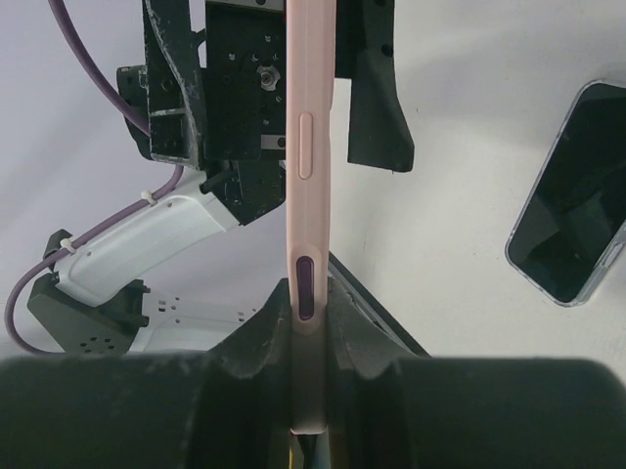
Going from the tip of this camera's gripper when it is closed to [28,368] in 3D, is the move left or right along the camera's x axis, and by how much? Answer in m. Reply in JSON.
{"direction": "left", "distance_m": 0.024}

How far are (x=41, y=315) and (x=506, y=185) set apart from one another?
43.7 centimetres

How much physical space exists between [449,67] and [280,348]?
15.89 inches

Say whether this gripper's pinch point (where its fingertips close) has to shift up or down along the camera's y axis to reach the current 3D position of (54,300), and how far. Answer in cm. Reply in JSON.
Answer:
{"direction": "down", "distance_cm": 3.8}

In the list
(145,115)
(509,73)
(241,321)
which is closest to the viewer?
(145,115)

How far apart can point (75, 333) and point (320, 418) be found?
1.167 feet

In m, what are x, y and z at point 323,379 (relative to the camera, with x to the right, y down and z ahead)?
(0.003, 0.040, 0.109)

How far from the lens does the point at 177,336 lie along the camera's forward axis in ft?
1.47

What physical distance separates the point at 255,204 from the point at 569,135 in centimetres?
25.0

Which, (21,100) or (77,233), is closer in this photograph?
(21,100)

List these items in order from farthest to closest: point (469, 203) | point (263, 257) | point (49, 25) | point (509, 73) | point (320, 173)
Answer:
1. point (263, 257)
2. point (49, 25)
3. point (469, 203)
4. point (509, 73)
5. point (320, 173)

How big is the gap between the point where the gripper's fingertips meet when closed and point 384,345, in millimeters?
70

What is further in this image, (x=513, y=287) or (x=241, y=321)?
(x=241, y=321)

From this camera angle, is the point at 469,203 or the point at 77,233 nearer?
the point at 469,203

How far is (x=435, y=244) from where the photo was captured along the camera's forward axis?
0.43 metres

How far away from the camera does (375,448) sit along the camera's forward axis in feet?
0.13

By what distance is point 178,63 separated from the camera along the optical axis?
16.9 cm

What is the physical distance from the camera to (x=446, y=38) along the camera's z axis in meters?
0.40

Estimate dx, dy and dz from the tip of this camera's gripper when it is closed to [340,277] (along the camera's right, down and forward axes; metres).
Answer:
(0.050, 0.050, 0.543)

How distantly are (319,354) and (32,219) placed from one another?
771mm

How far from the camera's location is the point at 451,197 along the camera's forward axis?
40.2cm

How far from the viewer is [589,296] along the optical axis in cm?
26.7

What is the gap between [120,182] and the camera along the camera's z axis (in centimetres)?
71.1

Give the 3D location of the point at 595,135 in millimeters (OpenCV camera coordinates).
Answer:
(188, -70, 252)

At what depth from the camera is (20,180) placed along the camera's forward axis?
65.5 centimetres

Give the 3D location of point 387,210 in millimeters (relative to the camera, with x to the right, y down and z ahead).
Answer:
(102, -40, 527)

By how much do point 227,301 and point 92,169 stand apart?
39.2cm
